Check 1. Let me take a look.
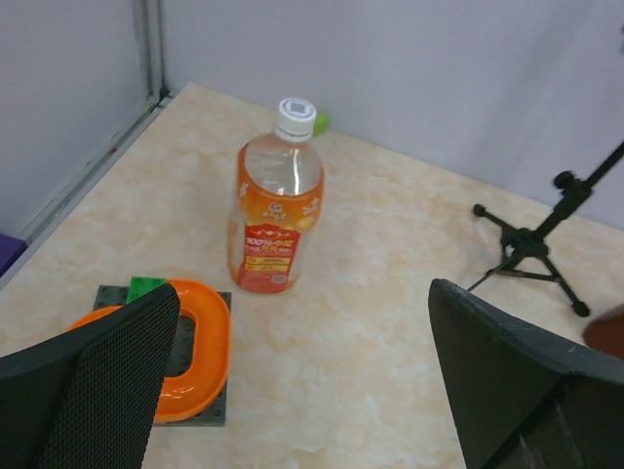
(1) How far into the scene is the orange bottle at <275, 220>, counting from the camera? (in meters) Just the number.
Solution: 0.341
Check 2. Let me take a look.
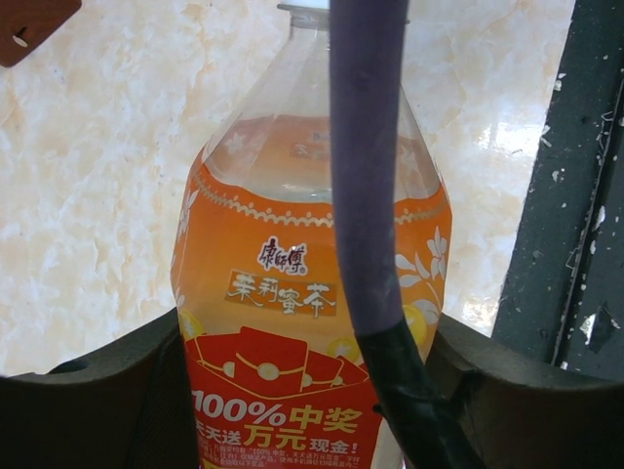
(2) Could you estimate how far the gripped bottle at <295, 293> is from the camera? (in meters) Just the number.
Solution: 0.084
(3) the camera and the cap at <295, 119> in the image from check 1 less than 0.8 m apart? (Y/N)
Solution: Y
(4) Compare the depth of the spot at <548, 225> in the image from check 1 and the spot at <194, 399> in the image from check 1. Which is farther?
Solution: spot at <548, 225> in the image from check 1
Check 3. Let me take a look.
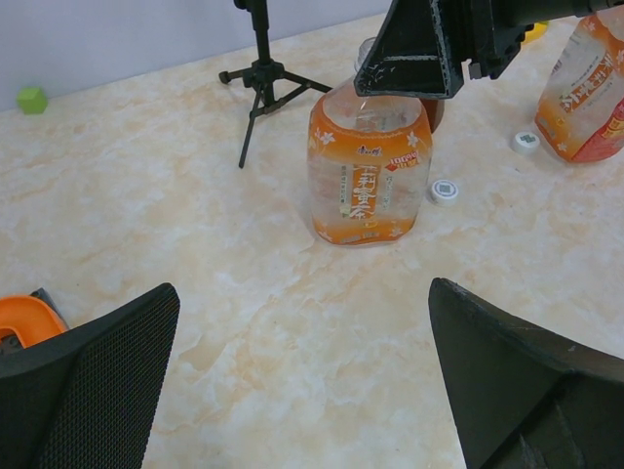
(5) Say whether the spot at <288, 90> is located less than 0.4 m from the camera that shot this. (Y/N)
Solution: N
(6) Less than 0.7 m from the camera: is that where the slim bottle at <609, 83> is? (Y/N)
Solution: Y
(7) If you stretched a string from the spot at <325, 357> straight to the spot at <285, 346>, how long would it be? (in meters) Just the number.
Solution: 0.036
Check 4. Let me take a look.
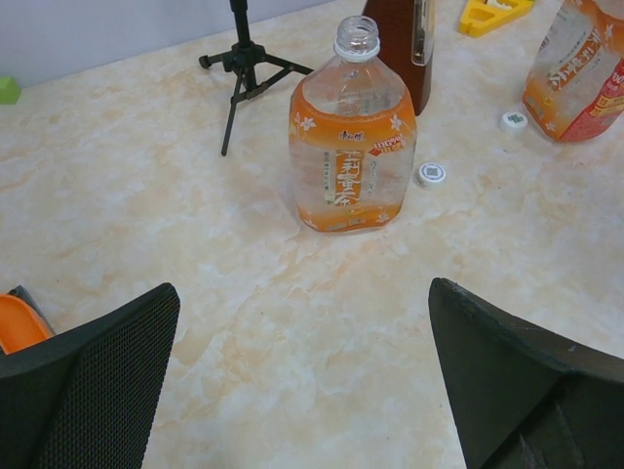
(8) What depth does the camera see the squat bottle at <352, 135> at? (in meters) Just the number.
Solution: 0.311
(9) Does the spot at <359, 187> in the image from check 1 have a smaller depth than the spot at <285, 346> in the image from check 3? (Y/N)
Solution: N
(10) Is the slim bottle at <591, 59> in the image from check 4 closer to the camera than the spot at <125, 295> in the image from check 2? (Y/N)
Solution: N
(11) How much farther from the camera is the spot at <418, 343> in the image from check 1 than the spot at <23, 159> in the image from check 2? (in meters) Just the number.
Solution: 0.066
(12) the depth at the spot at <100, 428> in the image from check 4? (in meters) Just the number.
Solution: 0.087
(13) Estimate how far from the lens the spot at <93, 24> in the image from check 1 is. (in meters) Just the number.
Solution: 0.484
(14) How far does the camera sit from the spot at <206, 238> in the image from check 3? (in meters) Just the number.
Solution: 0.441
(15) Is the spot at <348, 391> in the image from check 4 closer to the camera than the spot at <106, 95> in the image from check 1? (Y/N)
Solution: Y
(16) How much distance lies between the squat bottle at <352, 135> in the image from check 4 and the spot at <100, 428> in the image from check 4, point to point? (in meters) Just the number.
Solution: 0.261
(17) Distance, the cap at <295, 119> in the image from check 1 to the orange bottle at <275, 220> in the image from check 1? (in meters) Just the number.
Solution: 0.081
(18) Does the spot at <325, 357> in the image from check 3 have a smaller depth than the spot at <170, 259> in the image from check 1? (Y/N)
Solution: Y
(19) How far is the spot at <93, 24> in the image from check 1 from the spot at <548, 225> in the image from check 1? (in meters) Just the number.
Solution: 0.562
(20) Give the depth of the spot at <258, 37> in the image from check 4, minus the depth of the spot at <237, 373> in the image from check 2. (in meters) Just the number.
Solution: 0.541
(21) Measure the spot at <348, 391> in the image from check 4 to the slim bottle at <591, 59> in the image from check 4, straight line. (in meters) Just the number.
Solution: 0.400
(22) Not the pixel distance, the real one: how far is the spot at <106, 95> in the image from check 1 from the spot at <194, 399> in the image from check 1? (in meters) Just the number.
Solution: 0.424
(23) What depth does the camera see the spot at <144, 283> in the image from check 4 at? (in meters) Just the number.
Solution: 0.394
